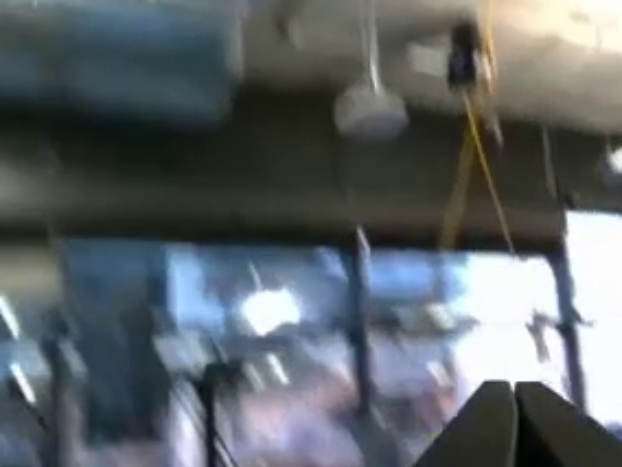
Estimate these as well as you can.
What's the z-distance of pixel (592, 196) from the camera, in centimetres? Format: JSON
Answer: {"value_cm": 445}
What's the z-distance of pixel (388, 25) from the camera, in centimetres? Format: JSON
Answer: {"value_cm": 349}
What's the z-distance of pixel (22, 38) from the camera, in centimetres? Format: JSON
Answer: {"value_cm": 342}
What's the z-distance of pixel (51, 84) from the camera, in centimetres? Format: JSON
Answer: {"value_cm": 369}
